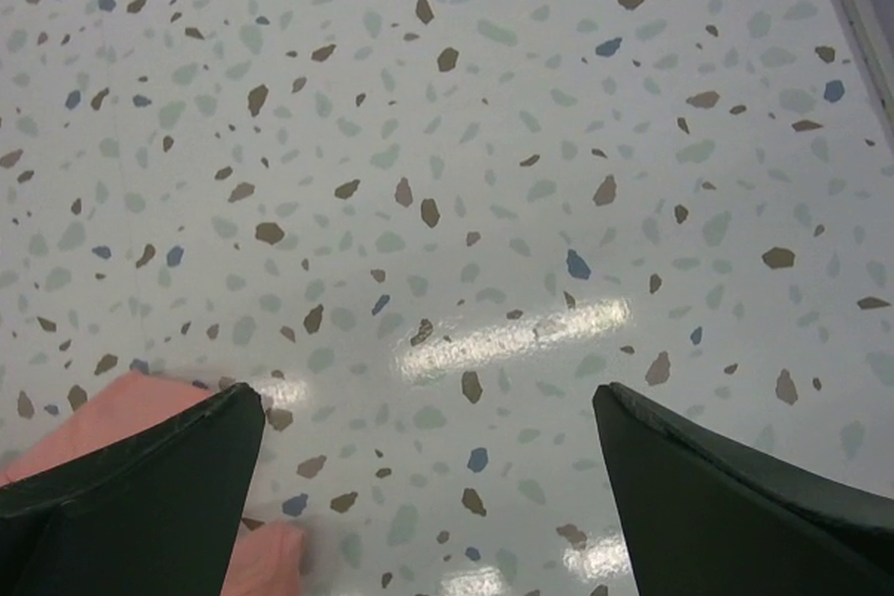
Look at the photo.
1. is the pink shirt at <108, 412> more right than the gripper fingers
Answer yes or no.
No
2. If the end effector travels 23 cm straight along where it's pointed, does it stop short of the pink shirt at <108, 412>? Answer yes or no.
No
